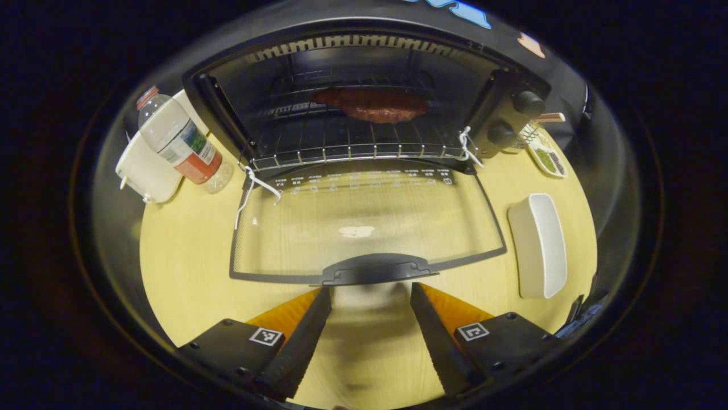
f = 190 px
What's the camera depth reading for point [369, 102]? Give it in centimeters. approx. 15.4cm
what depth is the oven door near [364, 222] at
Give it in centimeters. approx. 19.1cm
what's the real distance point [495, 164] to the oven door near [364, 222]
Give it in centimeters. approx. 24.3cm
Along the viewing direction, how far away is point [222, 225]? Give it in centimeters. approx. 18.6cm
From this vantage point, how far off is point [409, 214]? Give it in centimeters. approx. 19.5cm
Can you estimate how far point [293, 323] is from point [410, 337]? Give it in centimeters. approx. 12.9cm
